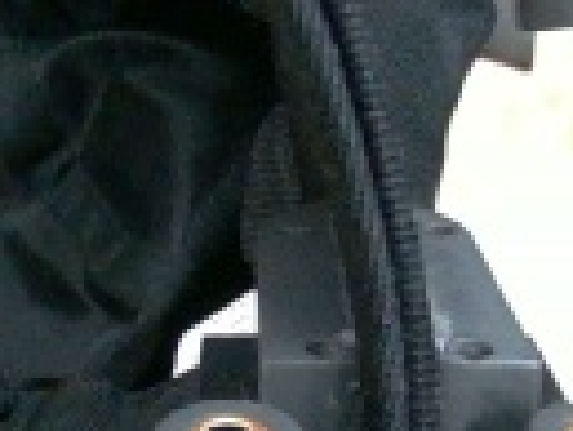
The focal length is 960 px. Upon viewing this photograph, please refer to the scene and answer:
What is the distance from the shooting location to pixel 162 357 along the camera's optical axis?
0.234m

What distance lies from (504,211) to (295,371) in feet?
0.789

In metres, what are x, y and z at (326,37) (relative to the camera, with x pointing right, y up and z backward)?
(0.003, 0.014, -0.077)

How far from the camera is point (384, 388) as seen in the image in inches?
3.06

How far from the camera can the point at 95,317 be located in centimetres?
23.7

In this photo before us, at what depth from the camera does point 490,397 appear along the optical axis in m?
0.082

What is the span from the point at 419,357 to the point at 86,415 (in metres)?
0.138

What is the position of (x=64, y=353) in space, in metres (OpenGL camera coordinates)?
(-0.054, -0.033, -0.231)

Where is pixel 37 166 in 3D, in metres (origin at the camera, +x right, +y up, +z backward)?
(-0.066, 0.013, -0.255)

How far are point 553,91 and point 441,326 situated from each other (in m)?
0.294

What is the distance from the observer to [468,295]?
3.65 inches

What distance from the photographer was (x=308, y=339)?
0.086m

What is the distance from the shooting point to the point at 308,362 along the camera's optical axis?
82mm

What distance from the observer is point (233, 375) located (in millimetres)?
94

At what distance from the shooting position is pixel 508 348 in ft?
0.277
